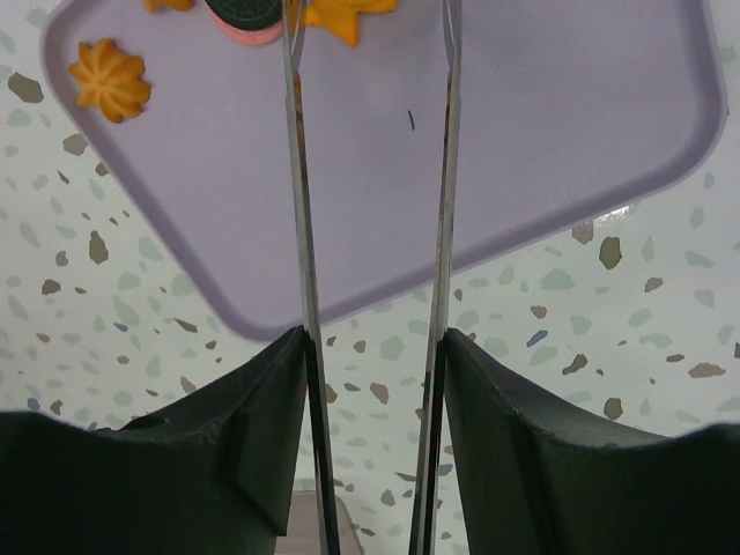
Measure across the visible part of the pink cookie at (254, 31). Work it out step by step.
Real size ≈ 3.2 cm
Opposite edges: (219, 27), (281, 35)
Apparent size = √((281 - 219)² + (35 - 27)²) = 63 px
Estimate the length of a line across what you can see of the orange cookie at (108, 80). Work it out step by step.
Real size ≈ 3.2 cm
Opposite edges: (97, 105), (123, 52)
Apparent size = √((123 - 97)² + (105 - 52)²) = 59 px
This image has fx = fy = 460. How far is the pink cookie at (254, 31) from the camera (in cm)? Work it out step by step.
Depth = focal length · real size / apparent size = 460 · 3.2 / 63 = 23.4 cm
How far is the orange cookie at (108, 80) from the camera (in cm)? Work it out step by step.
Depth = focal length · real size / apparent size = 460 · 3.2 / 59 = 24.9 cm
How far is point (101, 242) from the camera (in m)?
0.306
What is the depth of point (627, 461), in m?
0.045
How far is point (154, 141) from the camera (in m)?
0.266
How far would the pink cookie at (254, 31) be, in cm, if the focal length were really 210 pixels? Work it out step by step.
Depth = focal length · real size / apparent size = 210 · 3.2 / 63 = 10.7 cm
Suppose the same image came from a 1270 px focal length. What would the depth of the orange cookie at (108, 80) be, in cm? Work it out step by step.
Depth = focal length · real size / apparent size = 1270 · 3.2 / 59 = 68.9 cm
